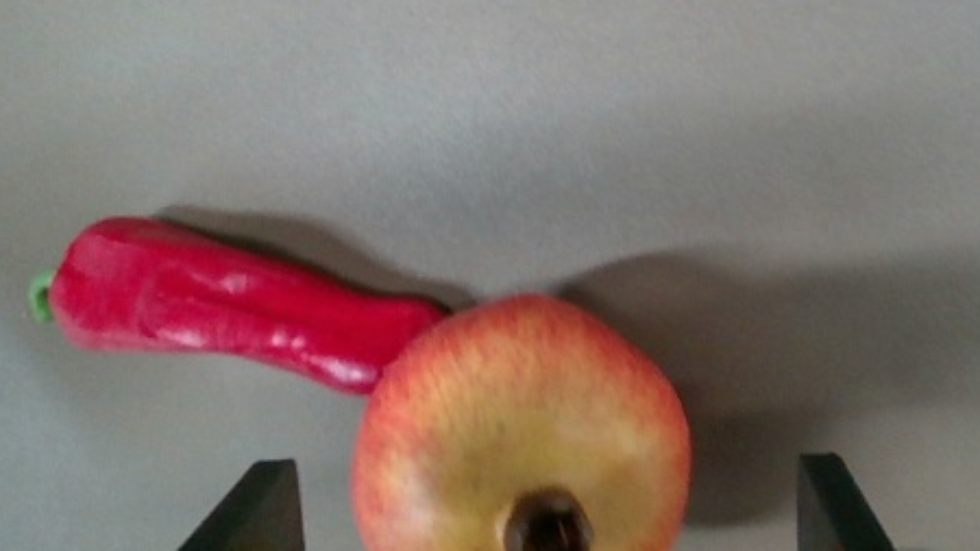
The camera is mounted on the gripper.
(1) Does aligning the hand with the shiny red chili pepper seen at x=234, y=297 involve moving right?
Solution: no
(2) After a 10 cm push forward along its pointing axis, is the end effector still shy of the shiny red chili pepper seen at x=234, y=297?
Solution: no
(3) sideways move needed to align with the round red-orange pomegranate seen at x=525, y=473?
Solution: 0.5 cm to the left
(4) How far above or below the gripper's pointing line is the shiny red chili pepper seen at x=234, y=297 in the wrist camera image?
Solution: 1.7 cm up
